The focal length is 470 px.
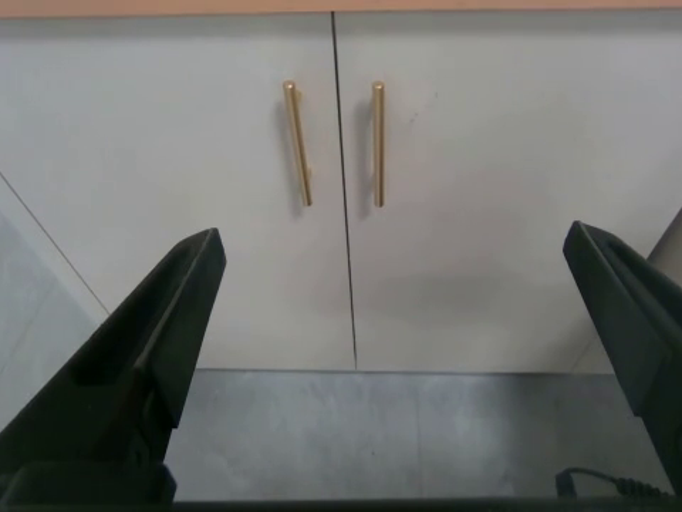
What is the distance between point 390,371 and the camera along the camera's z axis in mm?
972

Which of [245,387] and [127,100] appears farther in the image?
[245,387]

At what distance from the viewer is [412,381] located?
95.8 cm

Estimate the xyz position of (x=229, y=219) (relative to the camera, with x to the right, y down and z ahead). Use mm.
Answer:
(-136, -45, 578)

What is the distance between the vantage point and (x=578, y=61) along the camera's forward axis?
16.13 inches

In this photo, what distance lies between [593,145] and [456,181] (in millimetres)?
145

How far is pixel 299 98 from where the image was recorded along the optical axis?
451 millimetres

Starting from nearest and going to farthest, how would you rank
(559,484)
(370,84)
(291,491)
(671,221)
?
(370,84), (671,221), (559,484), (291,491)

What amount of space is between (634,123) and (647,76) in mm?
52

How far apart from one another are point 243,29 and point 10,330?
19.87 inches

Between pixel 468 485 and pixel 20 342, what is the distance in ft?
2.491

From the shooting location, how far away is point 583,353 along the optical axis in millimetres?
786

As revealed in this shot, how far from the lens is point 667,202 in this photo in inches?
20.94

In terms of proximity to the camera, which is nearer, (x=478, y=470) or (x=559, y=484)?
(x=559, y=484)

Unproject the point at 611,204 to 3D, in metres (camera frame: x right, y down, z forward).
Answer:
(0.321, -0.062, 0.534)

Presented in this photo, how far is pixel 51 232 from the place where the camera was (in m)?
0.631

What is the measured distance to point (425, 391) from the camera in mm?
945

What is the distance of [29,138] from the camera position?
0.508 metres

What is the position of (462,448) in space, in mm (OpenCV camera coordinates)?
(234, 370, 878)

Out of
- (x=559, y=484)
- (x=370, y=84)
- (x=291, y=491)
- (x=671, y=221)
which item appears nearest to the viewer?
(x=370, y=84)

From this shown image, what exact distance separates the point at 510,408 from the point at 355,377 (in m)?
0.320

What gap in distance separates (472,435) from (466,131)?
0.647m

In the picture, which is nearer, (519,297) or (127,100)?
(127,100)
